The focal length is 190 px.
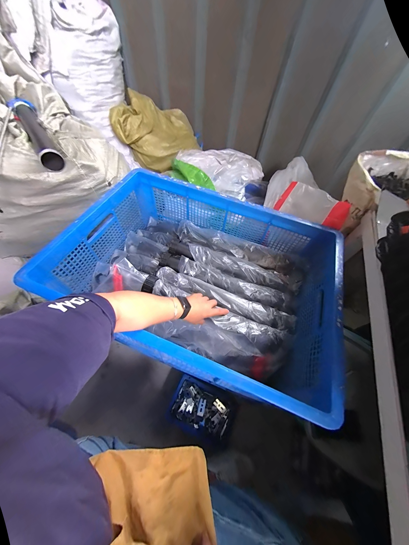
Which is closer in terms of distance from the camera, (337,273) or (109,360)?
(337,273)

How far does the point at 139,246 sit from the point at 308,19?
112.2 cm

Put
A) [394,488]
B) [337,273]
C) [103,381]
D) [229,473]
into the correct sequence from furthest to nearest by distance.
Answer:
[103,381]
[229,473]
[337,273]
[394,488]

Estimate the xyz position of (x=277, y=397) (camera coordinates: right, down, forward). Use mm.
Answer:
(145, 249, 380)

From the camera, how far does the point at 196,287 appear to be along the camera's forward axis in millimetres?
648

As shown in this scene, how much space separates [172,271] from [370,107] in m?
1.154

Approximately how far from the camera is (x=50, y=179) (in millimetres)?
565

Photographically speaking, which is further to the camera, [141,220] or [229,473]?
[141,220]

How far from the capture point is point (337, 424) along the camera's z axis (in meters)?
0.361

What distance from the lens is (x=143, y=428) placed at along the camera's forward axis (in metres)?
0.676

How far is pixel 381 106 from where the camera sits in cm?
83.7

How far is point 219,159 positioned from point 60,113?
27.49 inches

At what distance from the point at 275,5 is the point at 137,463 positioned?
4.947 ft

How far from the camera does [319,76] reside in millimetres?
876

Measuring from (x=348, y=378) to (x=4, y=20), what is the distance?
5.886ft

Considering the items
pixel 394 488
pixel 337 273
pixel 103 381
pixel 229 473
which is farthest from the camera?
pixel 103 381

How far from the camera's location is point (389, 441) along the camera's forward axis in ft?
1.037

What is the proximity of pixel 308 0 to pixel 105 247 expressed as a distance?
47.41 inches

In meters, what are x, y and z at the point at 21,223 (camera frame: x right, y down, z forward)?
(-0.608, -0.162, 0.631)

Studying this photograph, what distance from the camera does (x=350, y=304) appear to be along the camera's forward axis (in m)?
1.049

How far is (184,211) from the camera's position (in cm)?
83.6

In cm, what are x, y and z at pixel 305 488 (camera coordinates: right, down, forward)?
(32.6, 69.9, 61.5)
